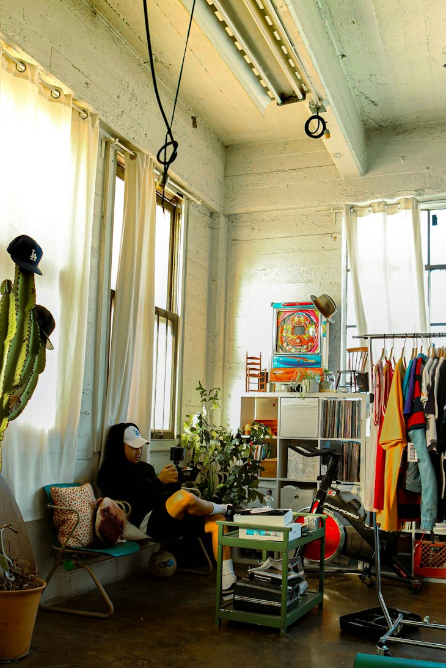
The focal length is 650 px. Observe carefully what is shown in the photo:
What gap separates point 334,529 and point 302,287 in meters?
2.66

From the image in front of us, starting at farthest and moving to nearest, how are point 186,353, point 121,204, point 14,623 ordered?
point 186,353
point 121,204
point 14,623

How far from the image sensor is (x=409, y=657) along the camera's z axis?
3.53 meters

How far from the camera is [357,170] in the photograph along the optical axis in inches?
268

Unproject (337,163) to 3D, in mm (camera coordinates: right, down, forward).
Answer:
(1150, -1707, 6638)

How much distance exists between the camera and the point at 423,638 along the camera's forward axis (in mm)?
3864

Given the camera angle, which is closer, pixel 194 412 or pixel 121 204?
pixel 121 204

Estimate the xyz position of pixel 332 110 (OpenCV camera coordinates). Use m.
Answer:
(0.90, -1.85, 5.51)

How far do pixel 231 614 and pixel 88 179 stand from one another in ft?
10.5

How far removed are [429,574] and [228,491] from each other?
190 cm

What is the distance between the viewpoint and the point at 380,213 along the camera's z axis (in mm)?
6833

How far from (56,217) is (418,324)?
366cm

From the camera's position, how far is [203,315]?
7.21 m

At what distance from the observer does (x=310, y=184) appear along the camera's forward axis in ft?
23.5

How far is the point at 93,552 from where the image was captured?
4041mm

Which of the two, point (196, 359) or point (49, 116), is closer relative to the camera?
point (49, 116)

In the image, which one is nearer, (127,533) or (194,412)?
(127,533)

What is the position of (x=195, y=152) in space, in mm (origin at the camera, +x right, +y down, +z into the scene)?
(-285, -1888, 6885)

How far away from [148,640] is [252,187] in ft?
16.9

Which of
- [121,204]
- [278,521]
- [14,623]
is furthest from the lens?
[121,204]

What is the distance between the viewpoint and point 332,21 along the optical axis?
17.5 ft

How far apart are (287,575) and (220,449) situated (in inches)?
89.2

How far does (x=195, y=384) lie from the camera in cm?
687
